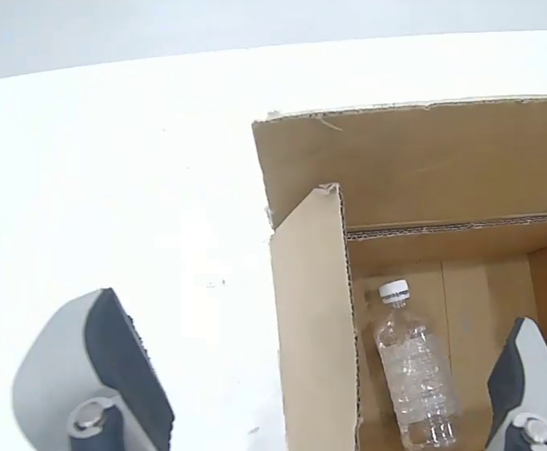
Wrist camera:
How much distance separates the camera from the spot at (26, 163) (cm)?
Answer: The spot at (26, 163) sits about 48.7 centimeters away.
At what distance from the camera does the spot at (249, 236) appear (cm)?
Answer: Somewhere near 45.1 centimeters.
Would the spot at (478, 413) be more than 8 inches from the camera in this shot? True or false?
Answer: True
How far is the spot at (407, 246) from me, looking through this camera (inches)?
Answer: I'd say 12.6 inches.
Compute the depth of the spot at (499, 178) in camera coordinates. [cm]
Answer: I'd say 21.7 centimeters.
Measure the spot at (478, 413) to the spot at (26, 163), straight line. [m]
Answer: approx 0.597 meters
